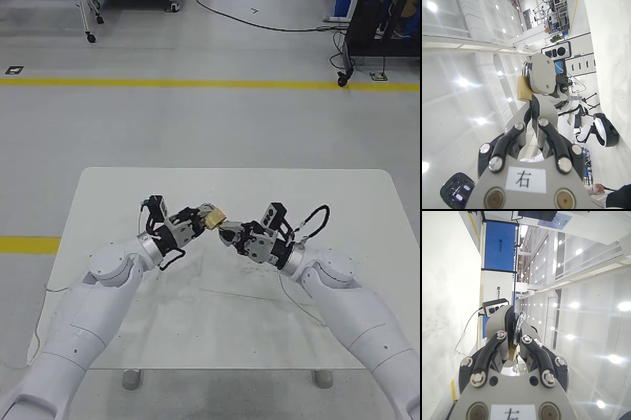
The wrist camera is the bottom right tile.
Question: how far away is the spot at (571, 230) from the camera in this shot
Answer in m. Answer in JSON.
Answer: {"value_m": 3.19}

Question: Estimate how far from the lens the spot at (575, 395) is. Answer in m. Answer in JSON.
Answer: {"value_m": 6.43}

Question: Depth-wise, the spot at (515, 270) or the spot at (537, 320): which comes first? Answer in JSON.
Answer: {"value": "spot at (515, 270)"}

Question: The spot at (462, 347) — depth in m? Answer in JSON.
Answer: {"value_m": 0.40}

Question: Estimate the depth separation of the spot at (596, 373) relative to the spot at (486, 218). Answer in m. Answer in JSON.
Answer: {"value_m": 2.93}

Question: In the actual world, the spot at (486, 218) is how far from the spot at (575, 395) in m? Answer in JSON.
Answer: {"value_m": 10.40}

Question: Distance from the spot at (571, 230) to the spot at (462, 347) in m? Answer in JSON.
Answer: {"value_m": 4.53}

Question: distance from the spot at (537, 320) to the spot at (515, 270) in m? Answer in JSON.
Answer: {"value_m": 6.98}

